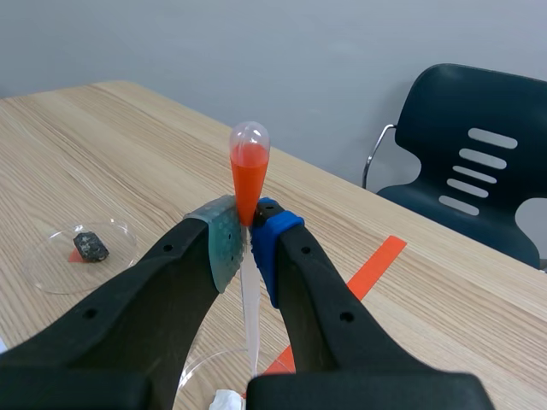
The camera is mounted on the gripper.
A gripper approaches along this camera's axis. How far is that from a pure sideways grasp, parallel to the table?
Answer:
37 deg
